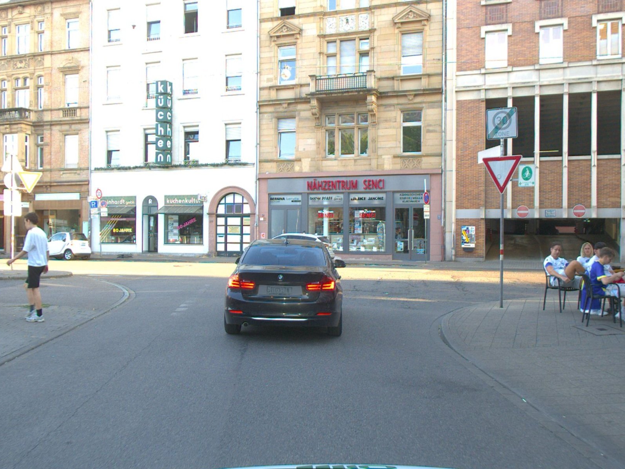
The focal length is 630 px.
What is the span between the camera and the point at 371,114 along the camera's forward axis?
33.7m

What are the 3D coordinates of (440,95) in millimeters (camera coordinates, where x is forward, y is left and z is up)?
(33084, -6747, 6927)

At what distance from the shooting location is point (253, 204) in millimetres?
36651

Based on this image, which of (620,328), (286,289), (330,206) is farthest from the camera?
(330,206)

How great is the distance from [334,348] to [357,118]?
27.1 metres

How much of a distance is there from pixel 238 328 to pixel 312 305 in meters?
1.27

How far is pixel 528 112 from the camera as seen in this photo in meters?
36.7

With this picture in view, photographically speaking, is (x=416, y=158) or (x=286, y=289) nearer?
(x=286, y=289)

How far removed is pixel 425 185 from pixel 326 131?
7095mm

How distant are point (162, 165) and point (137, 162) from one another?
266 centimetres

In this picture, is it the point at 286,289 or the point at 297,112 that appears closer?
the point at 286,289

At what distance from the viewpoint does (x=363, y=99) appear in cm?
3442

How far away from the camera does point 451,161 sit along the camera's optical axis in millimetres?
32866

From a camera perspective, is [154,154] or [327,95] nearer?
[327,95]

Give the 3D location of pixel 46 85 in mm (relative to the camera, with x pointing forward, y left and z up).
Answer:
(41701, 17601, 9382)

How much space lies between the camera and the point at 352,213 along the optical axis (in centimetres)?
3805

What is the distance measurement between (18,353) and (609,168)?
29018 mm

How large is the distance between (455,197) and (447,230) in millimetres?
1655

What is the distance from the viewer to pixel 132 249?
3950 centimetres

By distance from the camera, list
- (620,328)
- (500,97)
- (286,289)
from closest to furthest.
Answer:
(286,289)
(620,328)
(500,97)

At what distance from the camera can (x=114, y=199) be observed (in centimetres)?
3986

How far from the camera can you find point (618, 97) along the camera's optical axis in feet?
106

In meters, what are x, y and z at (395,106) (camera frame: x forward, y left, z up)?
(33.88, -4.47, 6.58)
